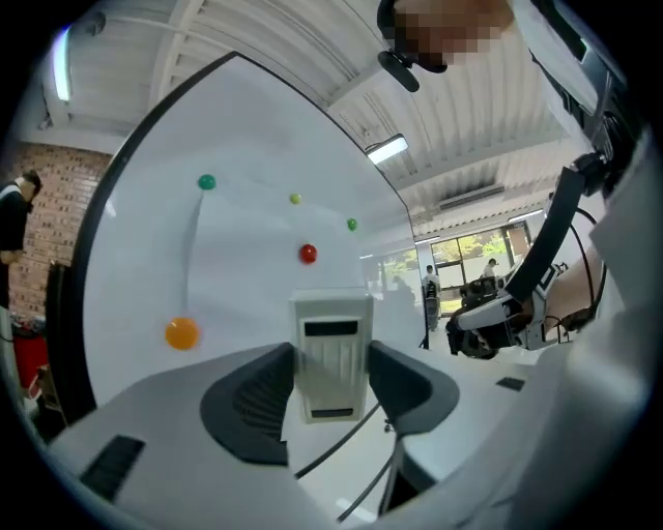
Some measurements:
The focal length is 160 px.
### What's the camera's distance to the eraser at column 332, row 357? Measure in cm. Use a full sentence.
The distance between the lens and the eraser at column 332, row 357 is 9.9 cm.

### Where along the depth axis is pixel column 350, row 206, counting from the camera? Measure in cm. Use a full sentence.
The image puts pixel column 350, row 206 at a depth of 39.2 cm.

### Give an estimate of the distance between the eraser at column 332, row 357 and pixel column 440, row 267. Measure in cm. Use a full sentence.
The distance of the eraser at column 332, row 357 from pixel column 440, row 267 is about 633.5 cm.

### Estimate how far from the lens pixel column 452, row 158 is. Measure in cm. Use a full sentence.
In this image, the depth of pixel column 452, row 158 is roughly 190.6 cm.

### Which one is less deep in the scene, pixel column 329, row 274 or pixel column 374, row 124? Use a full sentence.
Of pixel column 329, row 274 and pixel column 374, row 124, the camera is closer to pixel column 329, row 274.

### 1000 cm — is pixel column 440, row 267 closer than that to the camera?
yes

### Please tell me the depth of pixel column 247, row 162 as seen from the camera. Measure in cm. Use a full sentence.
The camera sees pixel column 247, row 162 at a depth of 18.6 cm.

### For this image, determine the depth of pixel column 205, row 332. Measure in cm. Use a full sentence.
Seen from the camera, pixel column 205, row 332 lies at a depth of 11.5 cm.

